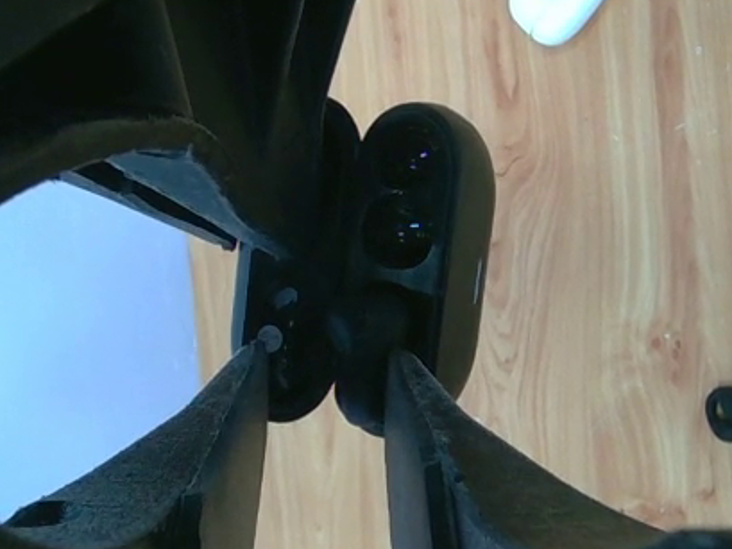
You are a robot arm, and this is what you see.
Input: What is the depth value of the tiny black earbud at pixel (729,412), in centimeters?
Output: 37.3 cm.
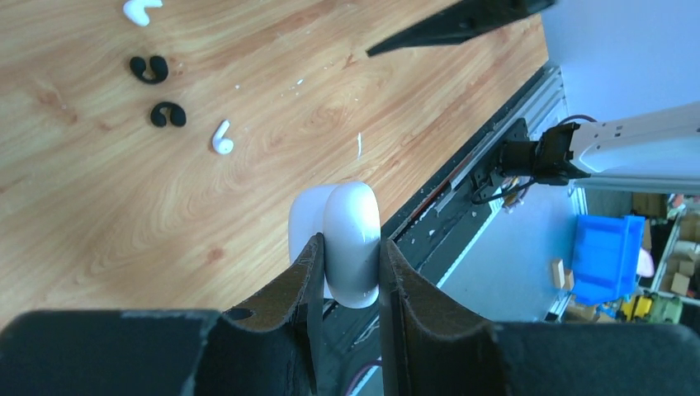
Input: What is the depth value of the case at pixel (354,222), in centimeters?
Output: 13.4 cm.
